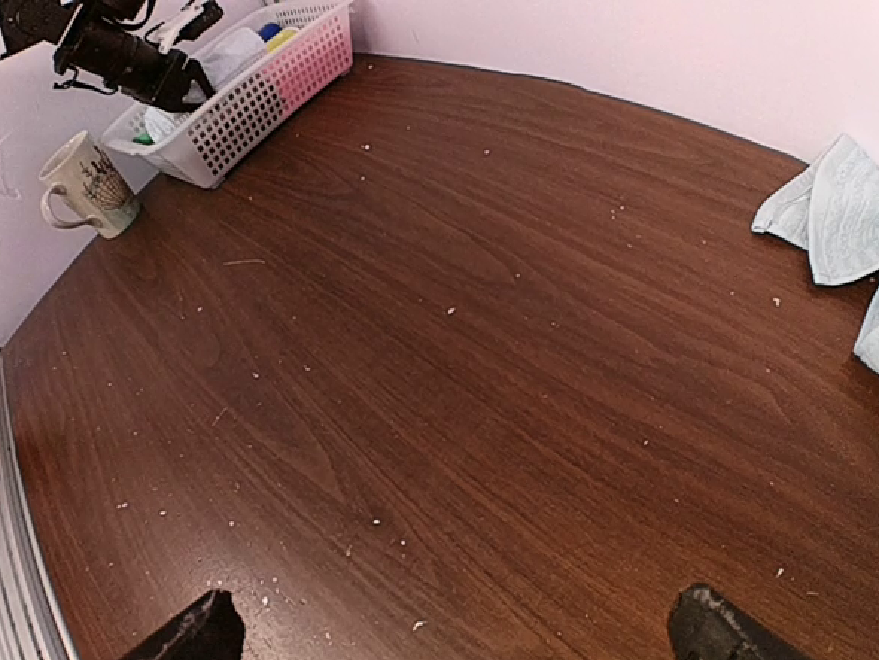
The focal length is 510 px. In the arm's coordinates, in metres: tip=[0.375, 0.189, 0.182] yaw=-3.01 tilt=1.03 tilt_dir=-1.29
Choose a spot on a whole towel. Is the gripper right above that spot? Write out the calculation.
Whole towel: pixel (841, 212)
Going straight down, the gripper lands at: (538, 642)
Gap right in the picture: about 0.250 m
Gap up in the picture: about 0.227 m
Picture right, in the arm's axes = (cos(yaw), sin(yaw)) = (cos(-3.01), sin(-3.01)) = (-0.991, -0.131)
Picture up, in the arm's axes = (-sin(yaw), cos(yaw)) = (0.131, -0.991)
Move = gap right * picture right + gap up * picture up = 0.250 * (-0.991, -0.131) + 0.227 * (0.131, -0.991) = (-0.218, -0.258) m
New position = tip + move = (0.375, 0.189) + (-0.218, -0.258) = (0.157, -0.069) m
Distance to move = sqrt((-0.218)^2 + (-0.258)^2) = 0.338 m
Lined up (within 0.02 m)? 0.338 >= 0.02, so no
